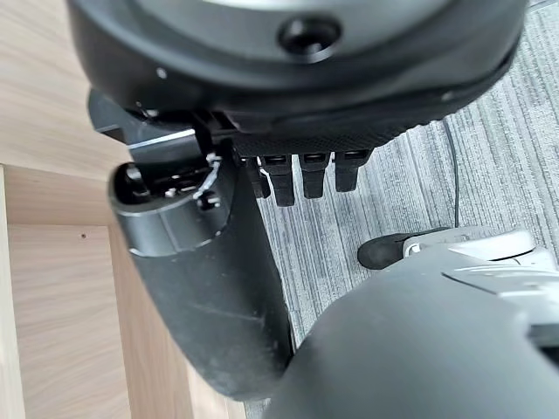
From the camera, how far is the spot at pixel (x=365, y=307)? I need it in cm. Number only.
10.6
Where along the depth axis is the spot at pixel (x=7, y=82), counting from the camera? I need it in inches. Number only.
9.9
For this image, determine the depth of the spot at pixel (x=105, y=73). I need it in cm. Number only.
4.9
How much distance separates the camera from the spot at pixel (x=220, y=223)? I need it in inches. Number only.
2.5
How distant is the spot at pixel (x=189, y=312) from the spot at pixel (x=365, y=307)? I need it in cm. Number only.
6.8
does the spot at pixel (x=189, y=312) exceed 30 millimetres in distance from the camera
yes
